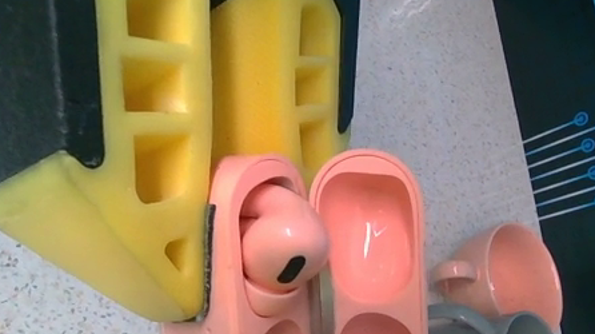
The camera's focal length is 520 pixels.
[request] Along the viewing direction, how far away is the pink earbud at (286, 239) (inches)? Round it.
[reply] 3 inches.
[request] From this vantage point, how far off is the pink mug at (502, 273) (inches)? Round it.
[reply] 21 inches.
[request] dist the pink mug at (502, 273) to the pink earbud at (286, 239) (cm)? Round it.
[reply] 50 centimeters.
